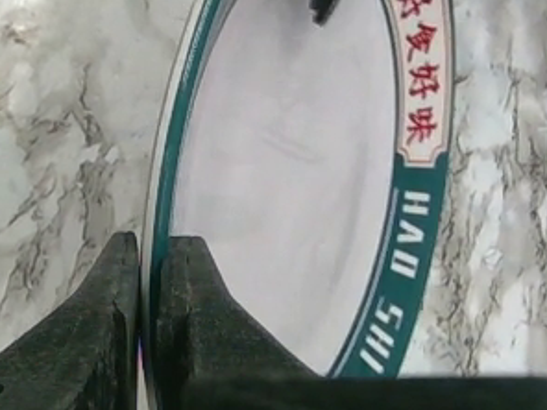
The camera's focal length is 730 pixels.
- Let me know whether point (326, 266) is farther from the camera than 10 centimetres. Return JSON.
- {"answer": true}
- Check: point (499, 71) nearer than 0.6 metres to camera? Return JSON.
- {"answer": true}
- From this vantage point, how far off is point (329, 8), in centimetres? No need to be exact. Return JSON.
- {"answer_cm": 20}
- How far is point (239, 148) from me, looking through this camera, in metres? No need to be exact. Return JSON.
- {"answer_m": 0.20}
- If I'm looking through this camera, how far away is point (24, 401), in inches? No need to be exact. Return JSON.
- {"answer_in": 3}
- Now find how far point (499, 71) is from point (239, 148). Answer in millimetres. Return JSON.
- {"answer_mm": 229}
